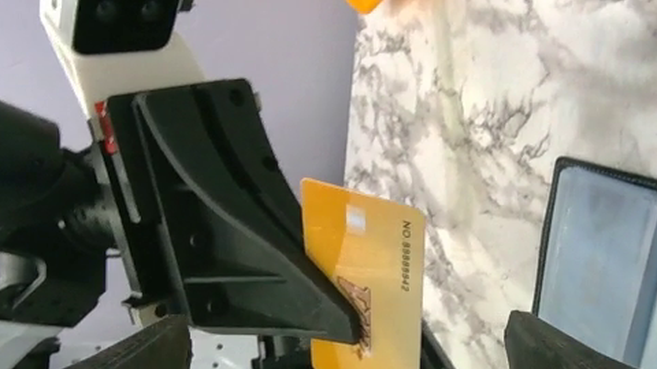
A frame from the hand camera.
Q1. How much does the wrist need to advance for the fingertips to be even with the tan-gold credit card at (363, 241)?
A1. 39 mm from the fingertips.

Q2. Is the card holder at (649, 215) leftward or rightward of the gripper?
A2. My answer: right.

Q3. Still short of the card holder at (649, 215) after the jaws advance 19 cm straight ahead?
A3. No.

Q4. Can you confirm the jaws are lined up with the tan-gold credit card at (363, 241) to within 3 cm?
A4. Yes.

